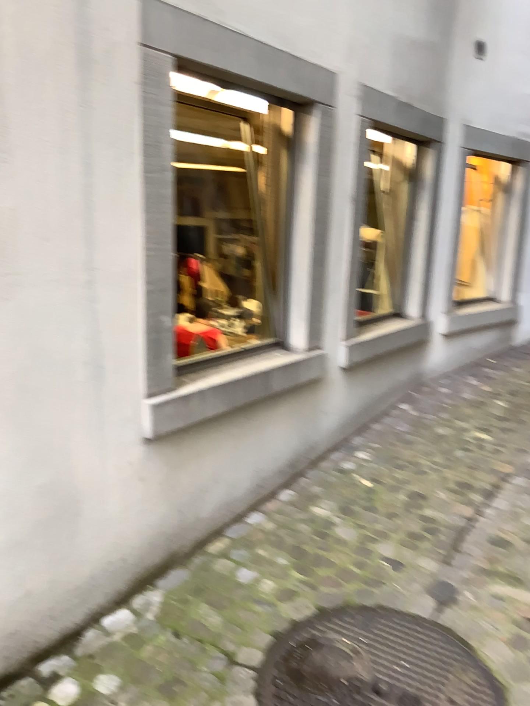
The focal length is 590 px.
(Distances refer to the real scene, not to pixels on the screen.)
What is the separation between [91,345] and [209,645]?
1.06 m

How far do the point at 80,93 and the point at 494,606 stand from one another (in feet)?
7.14

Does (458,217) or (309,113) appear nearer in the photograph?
(309,113)

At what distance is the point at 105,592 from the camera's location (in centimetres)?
203

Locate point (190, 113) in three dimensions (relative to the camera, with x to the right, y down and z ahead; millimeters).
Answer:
(-317, -1004, 2547)

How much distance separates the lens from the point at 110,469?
1963 mm

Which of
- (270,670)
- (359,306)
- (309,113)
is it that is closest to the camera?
(270,670)

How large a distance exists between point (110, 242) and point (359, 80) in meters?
1.62

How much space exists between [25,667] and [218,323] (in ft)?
9.56

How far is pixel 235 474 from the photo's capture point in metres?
2.52

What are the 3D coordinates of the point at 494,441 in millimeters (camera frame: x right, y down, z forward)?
(1340, 560, 3434)

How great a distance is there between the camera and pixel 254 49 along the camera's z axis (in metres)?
2.20

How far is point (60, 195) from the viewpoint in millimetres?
1671

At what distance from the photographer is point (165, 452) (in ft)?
7.09

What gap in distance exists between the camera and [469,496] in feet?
9.34

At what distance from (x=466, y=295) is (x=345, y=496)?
2123 mm

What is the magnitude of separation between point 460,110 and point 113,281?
2926mm

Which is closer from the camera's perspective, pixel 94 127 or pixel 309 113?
pixel 94 127

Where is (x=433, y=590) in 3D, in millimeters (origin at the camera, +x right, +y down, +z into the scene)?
(634, 917, 2207)

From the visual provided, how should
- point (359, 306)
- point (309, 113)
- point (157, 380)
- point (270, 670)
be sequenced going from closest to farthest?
point (270, 670)
point (157, 380)
point (309, 113)
point (359, 306)

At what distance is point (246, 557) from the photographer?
2.40 m

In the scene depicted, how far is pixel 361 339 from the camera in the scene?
322cm
